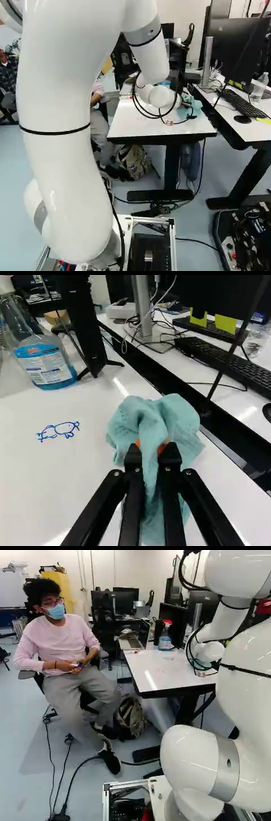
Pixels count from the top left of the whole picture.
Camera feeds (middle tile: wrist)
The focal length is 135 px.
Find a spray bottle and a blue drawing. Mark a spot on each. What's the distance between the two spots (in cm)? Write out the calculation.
Spray bottle: pixel (44, 359), depth ≈ 31.8 cm
Blue drawing: pixel (59, 430), depth ≈ 29.2 cm
Difference in the image plane ≈ 17.4 cm
Depth difference = 31.8 - 29.2 = 2.6 cm
Total distance = √(difference in the image plane² + depth difference²) = √(17.4² + 2.6²) = 17.6 cm
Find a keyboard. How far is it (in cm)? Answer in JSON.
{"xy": [238, 368], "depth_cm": 39.7}
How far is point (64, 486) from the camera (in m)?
0.220
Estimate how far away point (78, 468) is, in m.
0.240
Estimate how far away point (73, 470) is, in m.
0.238
